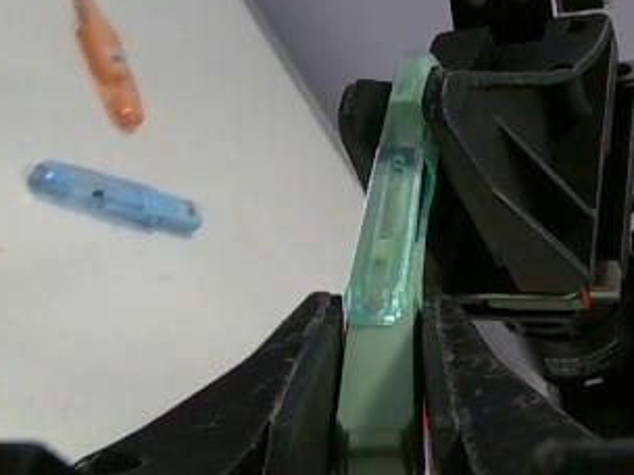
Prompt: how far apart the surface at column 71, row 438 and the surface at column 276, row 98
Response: Approx. 0.402 meters.

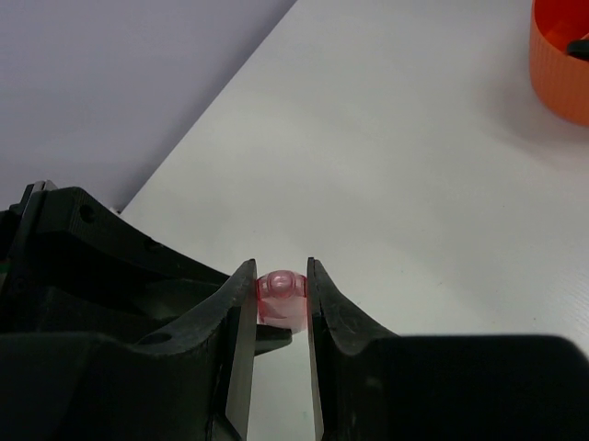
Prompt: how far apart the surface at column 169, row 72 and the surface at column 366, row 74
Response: Approx. 0.324 meters.

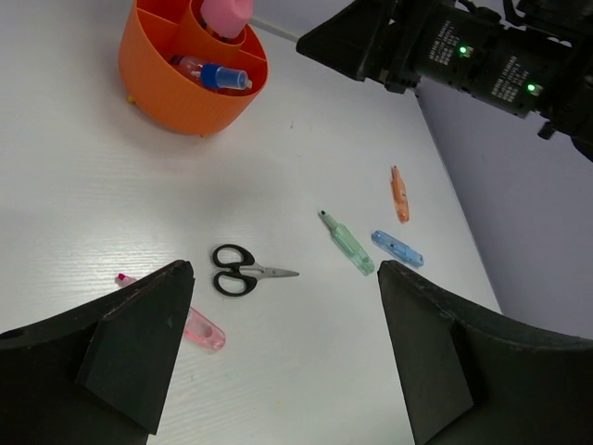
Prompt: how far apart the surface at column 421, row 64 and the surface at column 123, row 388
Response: Approx. 0.297 meters.

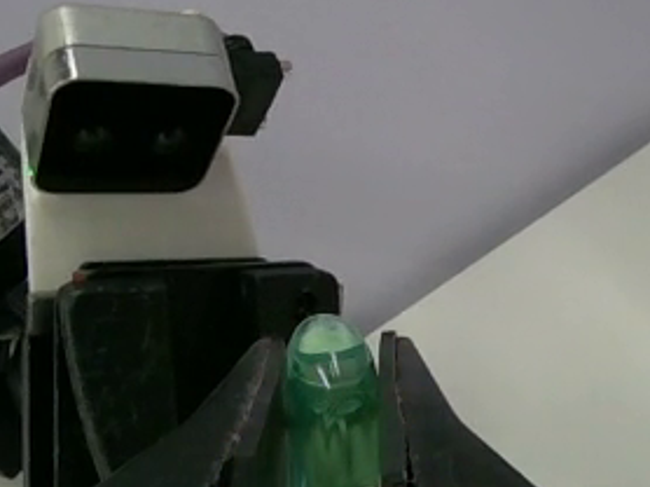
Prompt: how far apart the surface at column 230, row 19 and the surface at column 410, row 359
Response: Approx. 0.609 meters.

